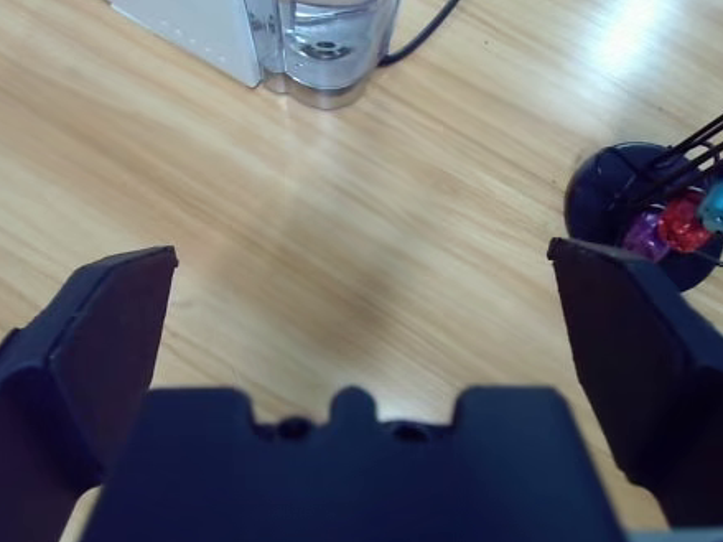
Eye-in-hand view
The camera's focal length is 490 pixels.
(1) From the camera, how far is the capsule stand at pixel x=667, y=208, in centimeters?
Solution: 28.8 cm
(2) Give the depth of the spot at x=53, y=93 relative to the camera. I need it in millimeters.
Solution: 335 mm
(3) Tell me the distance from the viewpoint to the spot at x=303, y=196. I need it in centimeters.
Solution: 33.3 cm
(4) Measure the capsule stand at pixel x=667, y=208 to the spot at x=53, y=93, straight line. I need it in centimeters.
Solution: 40.5 cm
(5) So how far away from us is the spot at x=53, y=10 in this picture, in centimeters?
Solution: 34.9 cm
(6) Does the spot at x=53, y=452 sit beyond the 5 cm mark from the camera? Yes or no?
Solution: Yes
